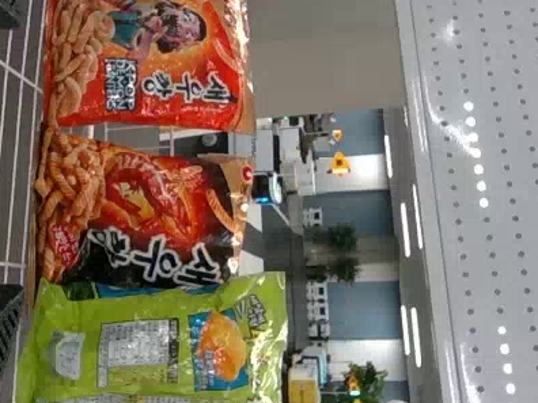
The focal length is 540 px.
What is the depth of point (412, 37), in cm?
55.1
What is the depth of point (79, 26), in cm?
51.8
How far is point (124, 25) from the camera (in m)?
0.52
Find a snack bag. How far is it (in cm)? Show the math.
Location: (158, 59)
Edges: (45, 45), (246, 54)
Apparent size = √((246 - 45)² + (54 - 45)²) = 201 px
Real size ≈ 20.2 cm
Depth = focal length · real size / apparent size = 540 · 20.2 / 201 = 54.3 cm
